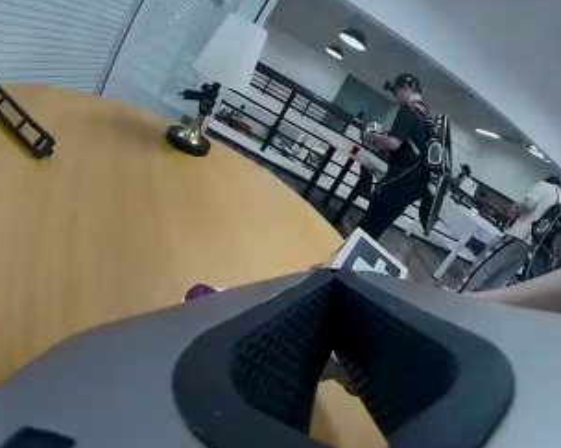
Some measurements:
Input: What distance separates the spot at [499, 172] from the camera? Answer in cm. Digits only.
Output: 422.2
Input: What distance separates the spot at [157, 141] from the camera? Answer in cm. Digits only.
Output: 69.3
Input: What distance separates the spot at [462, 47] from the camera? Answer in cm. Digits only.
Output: 235.2
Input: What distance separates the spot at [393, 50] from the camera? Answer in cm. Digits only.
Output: 371.0
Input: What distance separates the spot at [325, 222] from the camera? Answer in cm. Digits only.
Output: 82.5
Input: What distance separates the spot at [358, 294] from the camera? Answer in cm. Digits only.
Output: 9.8
